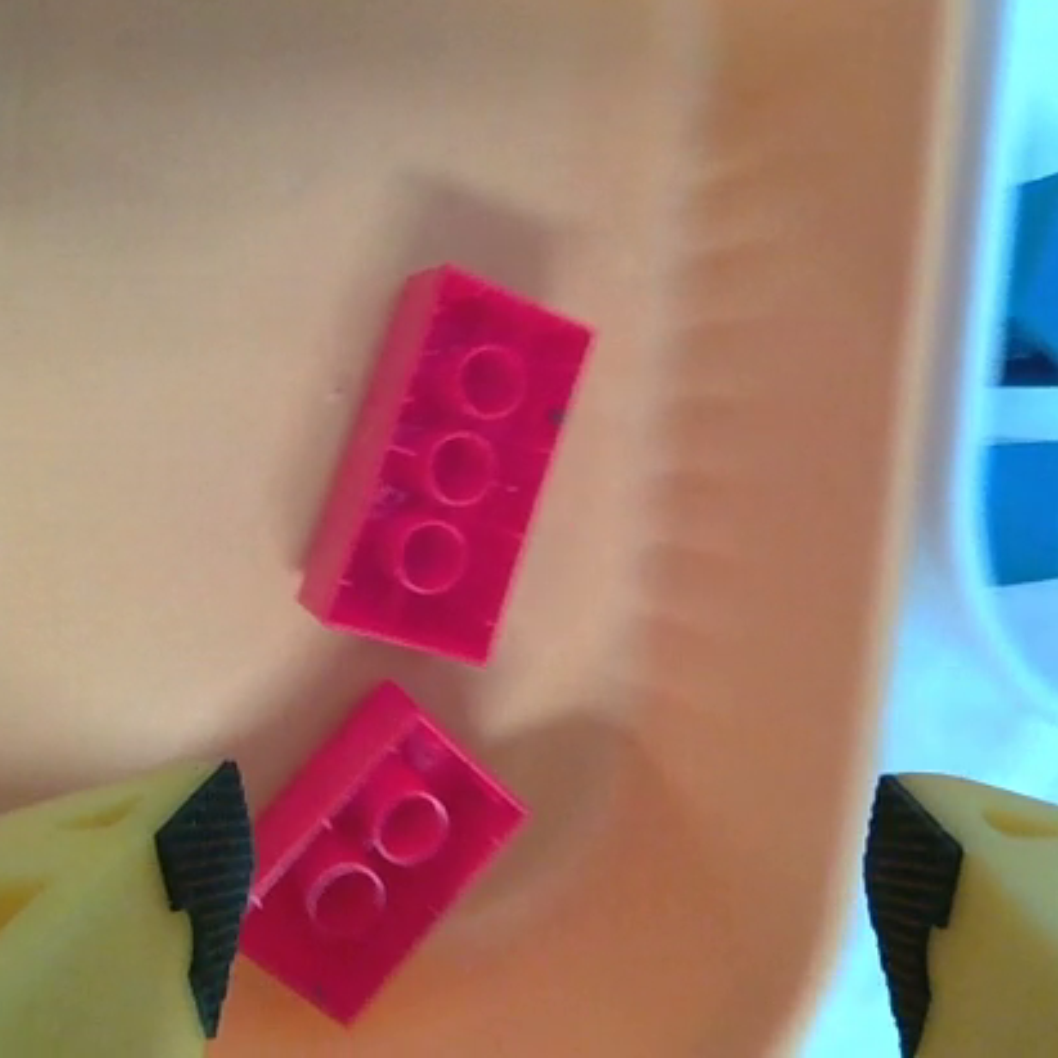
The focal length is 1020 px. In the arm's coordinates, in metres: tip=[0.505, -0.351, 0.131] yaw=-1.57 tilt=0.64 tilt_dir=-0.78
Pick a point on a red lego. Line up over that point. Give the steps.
Red lego: pixel (418, 544)
Where the gripper would land: (297, 624)
Offset right in the picture ≈ 0.016 m
Offset up in the picture ≈ 0.016 m
Picture right, in the arm's axes = (cos(yaw), sin(yaw)) = (cos(-1.57), sin(-1.57)) = (0.001, -1.000)
Picture up, in the arm's axes = (-sin(yaw), cos(yaw)) = (1.000, 0.001)
Move = offset right * picture right + offset up * picture up = 0.016 * (0.001, -1.000) + 0.016 * (1.000, 0.001) = (0.016, -0.016) m
New position = tip + move = (0.505, -0.351) + (0.016, -0.016) = (0.521, -0.367) m
Distance to move = sqrt(0.016^2 + (-0.016)^2) = 0.023 m
Lined up before the move (within 0.02 m)? 0.023 >= 0.02, so no
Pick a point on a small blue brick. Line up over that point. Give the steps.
Small blue brick: pixel (1028, 477)
Where the gripper would land: (297, 624)
Offset right in the picture ≈ 0.153 m
Offset up in the picture ≈ 0.026 m
Picture right, in the arm's axes = (cos(yaw), sin(yaw)) = (cos(-1.57), sin(-1.57)) = (0.001, -1.000)
Picture up, in the arm's axes = (-sin(yaw), cos(yaw)) = (1.000, 0.001)
Move = offset right * picture right + offset up * picture up = 0.153 * (0.001, -1.000) + 0.026 * (1.000, 0.001) = (0.026, -0.153) m
New position = tip + move = (0.505, -0.351) + (0.026, -0.153) = (0.531, -0.504) m
Distance to move = sqrt(0.026^2 + (-0.153)^2) = 0.155 m
Lined up before the move (within 0.02 m)? 0.155 >= 0.02, so no
